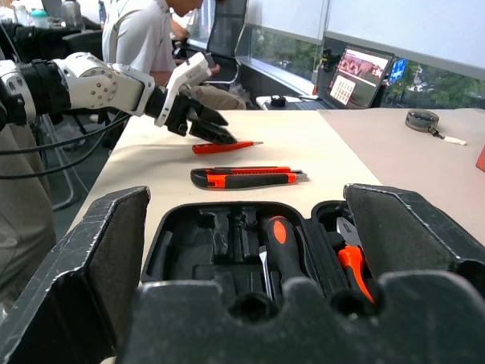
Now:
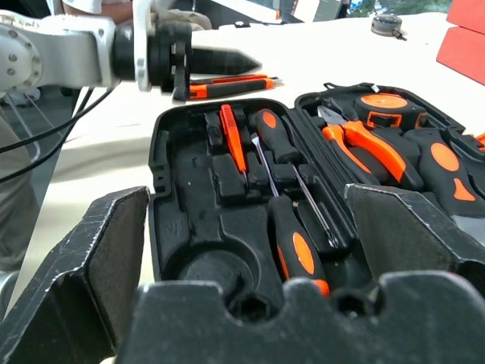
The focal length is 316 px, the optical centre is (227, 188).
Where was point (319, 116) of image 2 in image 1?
[338, 231]
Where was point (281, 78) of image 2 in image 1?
[305, 172]
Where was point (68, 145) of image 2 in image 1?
hidden
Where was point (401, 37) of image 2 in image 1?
[437, 134]
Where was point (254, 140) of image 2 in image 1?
[261, 254]
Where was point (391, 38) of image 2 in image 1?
[426, 135]
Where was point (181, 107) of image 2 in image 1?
[192, 204]
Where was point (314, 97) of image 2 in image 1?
[334, 206]
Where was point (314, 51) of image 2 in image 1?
[344, 142]
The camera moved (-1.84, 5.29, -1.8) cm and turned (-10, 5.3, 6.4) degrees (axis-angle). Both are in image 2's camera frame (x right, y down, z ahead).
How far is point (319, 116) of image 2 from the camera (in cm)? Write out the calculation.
In image 1: (338, 231)
Lens distortion: small
Corrected for the turn = (338, 231) rotated by (10, -5.3, -6.4) degrees = (307, 165)
Shift in y = 165 − 116 = 49 px
Pixels from centre = 165 − 188 = -23 px
Depth = (focal length × move down − pixels from centre × move ahead) ÷ shift = (316 × 5.29 − (-23) × (-1.8)) ÷ 49 = (1671.64 − 41.4) ÷ 49 = 1630.24 ÷ 49 = 33.3 cm
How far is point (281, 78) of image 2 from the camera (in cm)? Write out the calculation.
In image 1: (305, 172)
Lens distortion: small
Corrected for the turn = (305, 172) rotated by (10, -5.3, -6.4) degrees = (271, 109)
Shift in y = 109 − 78 = 31 px
Pixels from centre = 109 − 188 = -79 px
Depth = (focal length × move down − pixels from centre × move ahead) ÷ shift = (316 × 5.29 − (-79) × (-1.8)) ÷ 31 = (1671.64 − 142.2) ÷ 31 = 1529.44 ÷ 31 = 49.3 cm
